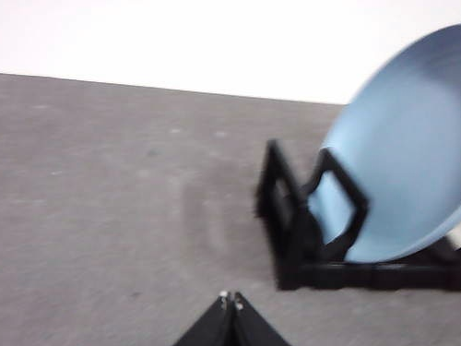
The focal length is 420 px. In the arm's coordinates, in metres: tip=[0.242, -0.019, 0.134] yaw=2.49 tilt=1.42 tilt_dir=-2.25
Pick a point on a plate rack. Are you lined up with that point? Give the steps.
Plate rack: pixel (298, 230)
Spot straight below the gripper: below the image
Error right in the image ≈ 0.057 m
Error up in the image ≈ 0.168 m
Image right, in the arm's axes = (cos(yaw), sin(yaw)) = (cos(2.49), sin(2.49)) = (-0.795, 0.606)
Image up, in the arm's axes = (-sin(yaw), cos(yaw)) = (-0.606, -0.795)
Move = error right × image right + error up × image up = 0.057 × (-0.795, 0.606) + 0.168 × (-0.606, -0.795) = (-0.147, -0.099) m
New position = tip + move = (0.242, -0.019) + (-0.147, -0.099) = (0.095, -0.118) m
Length of the move = √((-0.147)² + (-0.099)²) = 0.177 m
Lined up (within 0.02 m)? 0.177 ≥ 0.02, so no
